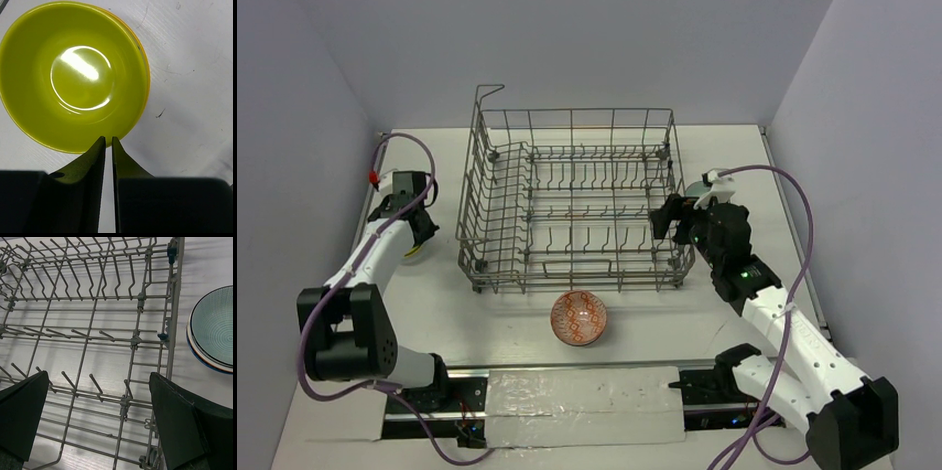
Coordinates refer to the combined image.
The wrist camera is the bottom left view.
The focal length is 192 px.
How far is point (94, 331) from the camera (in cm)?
38.0
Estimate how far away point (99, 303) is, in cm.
39.7
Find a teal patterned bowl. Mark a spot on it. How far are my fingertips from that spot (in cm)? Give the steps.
Where the fingertips would meet: at (97, 375), depth ~ 14.9 cm
Teal patterned bowl: at (226, 326), depth ~ 27.4 cm
Ahead = object depth - fingertip depth = 27.4 - 14.9 = 12.5 cm
Right of the fingertips ~ 18.3 cm
Down from the fingertips ~ -5.6 cm
Distance = sqrt(ahead**2 + right**2 + down**2) = sqrt(12.5**2 + 18.3**2 + (-5.6)**2) = 22.9 cm
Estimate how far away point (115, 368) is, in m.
0.342
